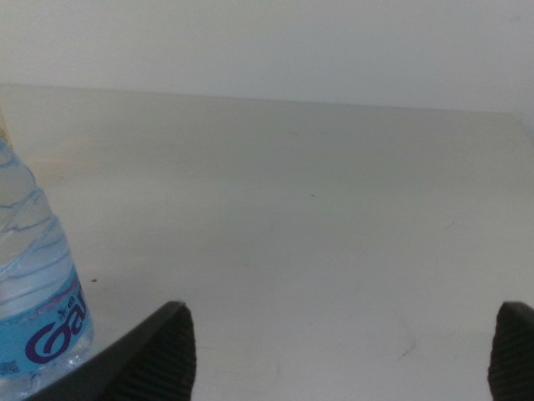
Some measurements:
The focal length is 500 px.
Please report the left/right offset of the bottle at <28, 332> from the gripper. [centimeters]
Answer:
14.1 cm to the left to line up with the bottle at <28, 332>.
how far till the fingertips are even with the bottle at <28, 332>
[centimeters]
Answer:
Roughly 9.6 cm.
